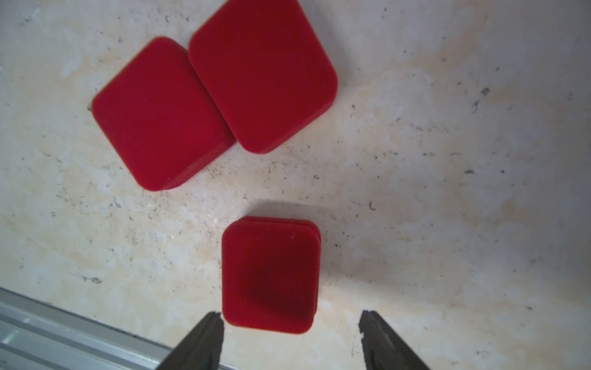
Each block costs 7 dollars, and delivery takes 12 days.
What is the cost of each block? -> Each block costs 7 dollars.
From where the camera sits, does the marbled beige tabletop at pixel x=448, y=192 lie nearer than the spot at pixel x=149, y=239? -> yes
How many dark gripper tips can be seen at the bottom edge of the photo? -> Two dark gripper tips can be seen at the bottom edge.
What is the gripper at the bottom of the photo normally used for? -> Grasping and picking up objects
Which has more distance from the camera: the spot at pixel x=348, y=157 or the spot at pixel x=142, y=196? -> spot at pixel x=142, y=196
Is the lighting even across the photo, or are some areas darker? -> Some areas are darker
